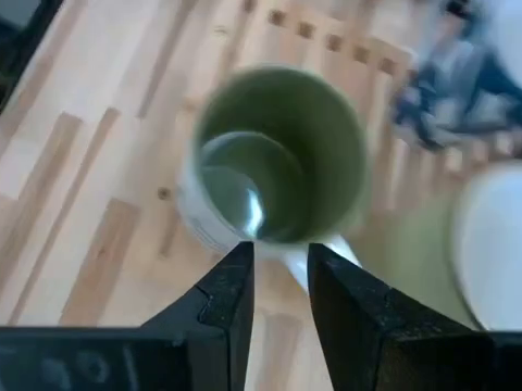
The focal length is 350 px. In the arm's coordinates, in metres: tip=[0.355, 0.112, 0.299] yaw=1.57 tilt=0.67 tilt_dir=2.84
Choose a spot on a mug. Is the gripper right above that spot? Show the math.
Mug: at (517, 217)
Where the gripper would land: (194, 288)
Gap right in the picture ≈ 0.130 m
Gap up in the picture ≈ 0.026 m
Picture right, in the arm's axes = (cos(yaw), sin(yaw)) = (cos(1.57), sin(1.57)) = (0.001, 1.000)
Picture up, in the arm's axes = (-sin(yaw), cos(yaw)) = (-1.000, 0.001)
Move = gap right × picture right + gap up × picture up = 0.130 × (0.001, 1.000) + 0.026 × (-1.000, 0.001) = (-0.026, 0.130) m
Goal = tip + move = (0.355, 0.112) + (-0.026, 0.130) = (0.329, 0.242) m
Length of the move = √((-0.026)² + 0.130²) = 0.133 m
Lined up (within 0.02 m)? 0.133 ≥ 0.02, so no
